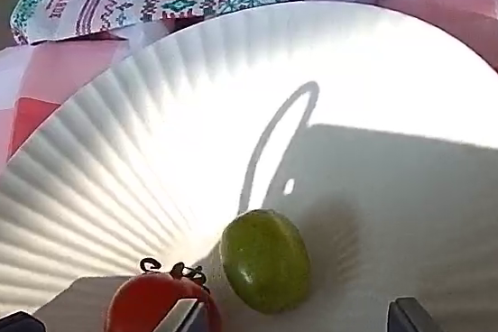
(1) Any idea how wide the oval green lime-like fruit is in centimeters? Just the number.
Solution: 3
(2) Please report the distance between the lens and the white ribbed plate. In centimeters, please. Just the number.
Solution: 23
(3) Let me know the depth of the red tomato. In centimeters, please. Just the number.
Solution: 20
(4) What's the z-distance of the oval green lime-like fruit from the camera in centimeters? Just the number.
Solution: 21
